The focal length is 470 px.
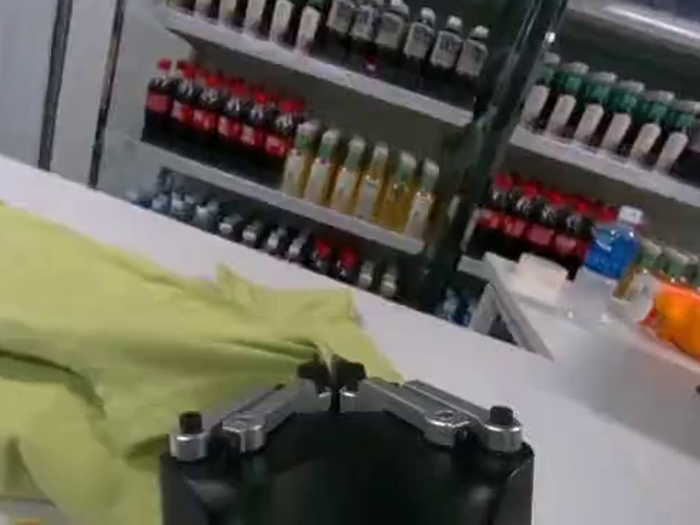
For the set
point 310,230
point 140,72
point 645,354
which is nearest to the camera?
point 645,354

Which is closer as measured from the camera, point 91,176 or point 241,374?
point 241,374

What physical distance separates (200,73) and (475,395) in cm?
121.2

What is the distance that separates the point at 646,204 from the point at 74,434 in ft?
5.645

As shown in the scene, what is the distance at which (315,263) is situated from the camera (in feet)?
4.431

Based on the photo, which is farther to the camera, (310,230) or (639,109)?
(310,230)

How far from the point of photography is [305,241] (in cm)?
146.6

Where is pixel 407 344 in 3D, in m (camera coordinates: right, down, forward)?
(0.059, 0.086, 0.502)

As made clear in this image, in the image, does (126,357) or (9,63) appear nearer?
(126,357)

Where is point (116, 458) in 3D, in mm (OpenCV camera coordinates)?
(-121, 101, 233)

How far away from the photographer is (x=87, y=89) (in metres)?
1.891

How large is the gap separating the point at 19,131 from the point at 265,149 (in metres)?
1.391

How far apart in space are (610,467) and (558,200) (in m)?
1.039

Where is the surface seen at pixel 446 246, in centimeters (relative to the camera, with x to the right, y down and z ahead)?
(24.4, -4.1, 121.8)

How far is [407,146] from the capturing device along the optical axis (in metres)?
1.612

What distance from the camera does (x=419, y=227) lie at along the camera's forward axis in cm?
132.2

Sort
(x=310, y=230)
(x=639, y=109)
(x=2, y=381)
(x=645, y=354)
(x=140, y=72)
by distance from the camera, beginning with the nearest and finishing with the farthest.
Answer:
(x=2, y=381), (x=645, y=354), (x=639, y=109), (x=310, y=230), (x=140, y=72)

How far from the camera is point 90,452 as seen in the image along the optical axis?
0.747 feet

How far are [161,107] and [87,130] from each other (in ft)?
2.847

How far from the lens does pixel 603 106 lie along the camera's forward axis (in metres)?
1.251

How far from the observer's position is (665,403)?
0.608m

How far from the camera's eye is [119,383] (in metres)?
0.273

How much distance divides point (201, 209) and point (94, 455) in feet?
3.978
